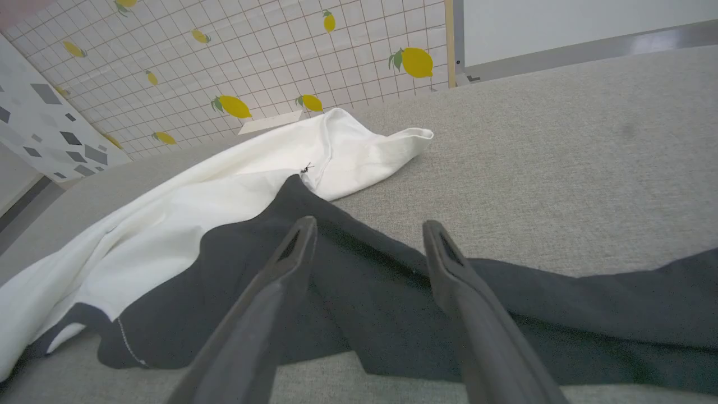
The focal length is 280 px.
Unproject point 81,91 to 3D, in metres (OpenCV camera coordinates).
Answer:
(-0.933, -0.368, 0.884)

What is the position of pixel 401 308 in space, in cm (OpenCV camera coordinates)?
(2.4, 6.1, 15.7)

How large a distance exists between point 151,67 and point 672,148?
1.116m

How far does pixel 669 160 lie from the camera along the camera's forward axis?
0.182 metres

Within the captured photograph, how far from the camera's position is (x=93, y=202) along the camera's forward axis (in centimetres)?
37.6

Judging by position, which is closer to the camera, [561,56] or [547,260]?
[547,260]

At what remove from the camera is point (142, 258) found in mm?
187

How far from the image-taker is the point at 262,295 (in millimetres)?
74

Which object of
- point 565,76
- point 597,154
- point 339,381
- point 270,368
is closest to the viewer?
point 270,368

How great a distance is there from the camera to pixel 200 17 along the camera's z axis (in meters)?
0.708

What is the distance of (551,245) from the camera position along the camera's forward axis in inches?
6.38

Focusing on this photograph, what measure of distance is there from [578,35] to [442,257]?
113.1cm

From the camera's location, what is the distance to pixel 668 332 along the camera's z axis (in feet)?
0.377

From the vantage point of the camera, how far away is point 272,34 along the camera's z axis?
2.397 ft

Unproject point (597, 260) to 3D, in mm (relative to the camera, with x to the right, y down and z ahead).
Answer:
(131, 32, 150)

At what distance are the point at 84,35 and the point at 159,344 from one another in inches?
41.19

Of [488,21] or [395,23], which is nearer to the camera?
[395,23]

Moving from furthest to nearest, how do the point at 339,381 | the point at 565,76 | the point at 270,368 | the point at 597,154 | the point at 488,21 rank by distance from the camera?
1. the point at 488,21
2. the point at 565,76
3. the point at 597,154
4. the point at 339,381
5. the point at 270,368

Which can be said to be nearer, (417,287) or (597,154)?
(417,287)

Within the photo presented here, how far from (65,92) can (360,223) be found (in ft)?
4.185

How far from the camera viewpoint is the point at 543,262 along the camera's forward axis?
6.15 inches

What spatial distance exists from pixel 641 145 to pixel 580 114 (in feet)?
0.180

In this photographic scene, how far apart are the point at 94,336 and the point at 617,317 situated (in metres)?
0.337
